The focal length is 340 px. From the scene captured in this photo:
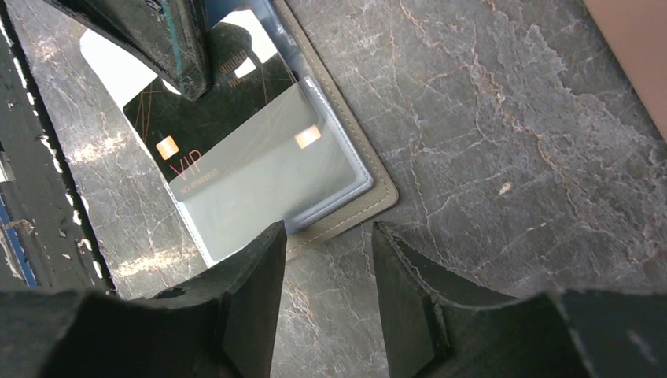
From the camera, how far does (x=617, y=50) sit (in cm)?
11.0

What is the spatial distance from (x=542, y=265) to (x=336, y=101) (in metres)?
0.108

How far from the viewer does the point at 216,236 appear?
164mm

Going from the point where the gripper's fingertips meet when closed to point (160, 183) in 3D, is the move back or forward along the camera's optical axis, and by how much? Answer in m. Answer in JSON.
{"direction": "forward", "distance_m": 0.034}

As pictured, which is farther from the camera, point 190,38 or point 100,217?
point 100,217

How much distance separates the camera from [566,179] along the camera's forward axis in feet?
0.422

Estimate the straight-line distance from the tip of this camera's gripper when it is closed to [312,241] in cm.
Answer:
1.8

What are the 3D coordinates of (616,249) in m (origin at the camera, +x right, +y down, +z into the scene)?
(0.108, 0.022, 0.128)

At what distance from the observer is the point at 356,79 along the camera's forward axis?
0.472ft

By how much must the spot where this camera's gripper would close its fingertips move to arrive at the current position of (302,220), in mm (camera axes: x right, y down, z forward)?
(-12, -3, 3)

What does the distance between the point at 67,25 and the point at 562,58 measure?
23.7cm

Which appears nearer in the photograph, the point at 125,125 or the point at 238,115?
the point at 238,115

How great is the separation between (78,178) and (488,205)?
0.734 feet

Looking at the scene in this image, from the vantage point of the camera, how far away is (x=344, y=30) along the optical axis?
142 millimetres

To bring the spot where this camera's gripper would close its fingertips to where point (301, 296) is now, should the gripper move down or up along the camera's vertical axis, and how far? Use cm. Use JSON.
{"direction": "down", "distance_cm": 3.7}

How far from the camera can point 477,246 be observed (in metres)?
0.143

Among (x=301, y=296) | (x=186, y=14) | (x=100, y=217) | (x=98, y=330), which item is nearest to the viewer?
(x=98, y=330)

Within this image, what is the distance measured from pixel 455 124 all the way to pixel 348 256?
7.5 cm

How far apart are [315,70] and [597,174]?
0.385ft

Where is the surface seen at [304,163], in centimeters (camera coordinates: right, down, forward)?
(-1.2, -1.1, 14.6)

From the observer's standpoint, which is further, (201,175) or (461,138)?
(201,175)

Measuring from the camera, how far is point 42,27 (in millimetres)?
187

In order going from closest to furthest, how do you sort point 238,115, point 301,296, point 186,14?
point 186,14 < point 238,115 < point 301,296

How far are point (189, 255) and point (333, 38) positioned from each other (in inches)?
5.30

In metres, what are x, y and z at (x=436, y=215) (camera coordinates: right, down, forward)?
(0.045, 0.011, 0.145)

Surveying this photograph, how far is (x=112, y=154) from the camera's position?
0.621ft

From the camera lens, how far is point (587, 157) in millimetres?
125
